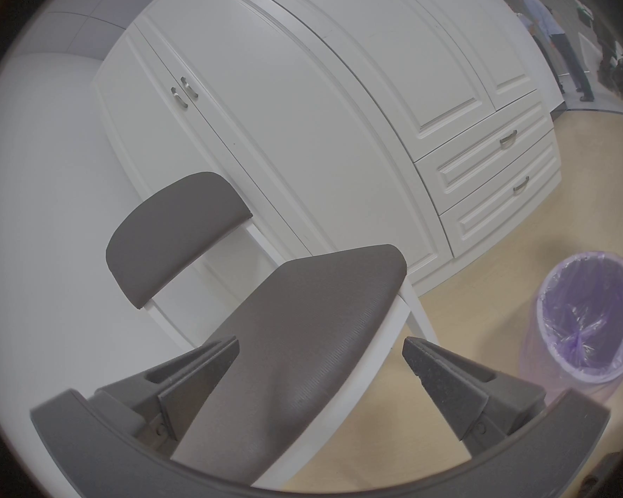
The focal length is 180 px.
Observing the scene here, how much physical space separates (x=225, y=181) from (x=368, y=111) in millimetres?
426

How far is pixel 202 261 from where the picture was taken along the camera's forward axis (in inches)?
23.82

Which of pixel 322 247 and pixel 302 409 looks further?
pixel 322 247

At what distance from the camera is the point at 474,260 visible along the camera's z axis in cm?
54.0

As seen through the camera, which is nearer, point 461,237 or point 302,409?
point 302,409

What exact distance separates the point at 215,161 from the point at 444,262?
0.809m

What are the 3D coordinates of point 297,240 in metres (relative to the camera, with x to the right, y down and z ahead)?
(-0.043, -0.027, 0.550)

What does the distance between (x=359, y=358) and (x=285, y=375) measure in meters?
0.067

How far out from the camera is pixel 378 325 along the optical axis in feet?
0.501

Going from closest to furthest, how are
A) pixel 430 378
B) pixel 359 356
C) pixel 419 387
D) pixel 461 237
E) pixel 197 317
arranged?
pixel 430 378
pixel 359 356
pixel 419 387
pixel 461 237
pixel 197 317

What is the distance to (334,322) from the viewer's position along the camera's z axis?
6.47 inches

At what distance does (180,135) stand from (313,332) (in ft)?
2.162

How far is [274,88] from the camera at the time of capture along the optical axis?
0.386 meters

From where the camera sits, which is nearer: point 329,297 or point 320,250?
point 329,297

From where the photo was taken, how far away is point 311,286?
0.261 meters

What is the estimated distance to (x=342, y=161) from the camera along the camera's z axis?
0.453 m

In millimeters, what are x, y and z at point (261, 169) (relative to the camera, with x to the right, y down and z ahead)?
(-140, -222, 475)

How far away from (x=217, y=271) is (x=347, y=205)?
496mm

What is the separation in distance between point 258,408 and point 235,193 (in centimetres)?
47.2

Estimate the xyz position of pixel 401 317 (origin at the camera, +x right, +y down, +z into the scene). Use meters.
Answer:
(0.114, 0.087, 0.207)

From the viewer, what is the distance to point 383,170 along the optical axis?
452mm

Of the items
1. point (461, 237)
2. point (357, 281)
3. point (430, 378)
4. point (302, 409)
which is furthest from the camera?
point (461, 237)

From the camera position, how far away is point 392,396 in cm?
38.9
